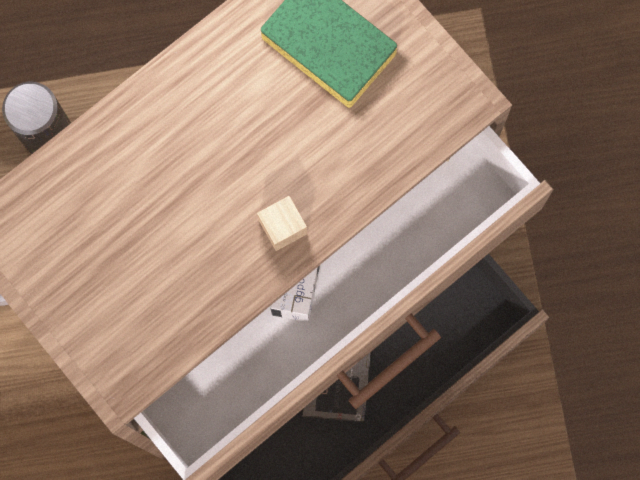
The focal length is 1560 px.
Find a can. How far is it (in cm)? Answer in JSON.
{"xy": [33, 114], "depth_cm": 186.3}
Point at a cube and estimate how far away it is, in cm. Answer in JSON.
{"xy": [282, 223], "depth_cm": 139.1}
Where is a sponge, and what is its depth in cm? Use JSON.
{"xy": [330, 45], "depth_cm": 142.9}
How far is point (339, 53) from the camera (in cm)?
142.8
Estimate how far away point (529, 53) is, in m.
2.74
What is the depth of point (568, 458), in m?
1.90
